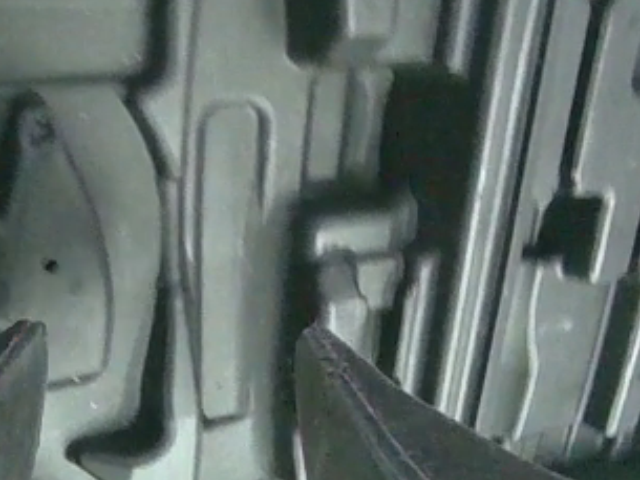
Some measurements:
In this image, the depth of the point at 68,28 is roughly 14.7cm.
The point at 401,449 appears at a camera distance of 9.0cm.
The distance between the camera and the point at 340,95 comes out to 19.2cm.
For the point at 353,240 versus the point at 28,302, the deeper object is the point at 353,240.
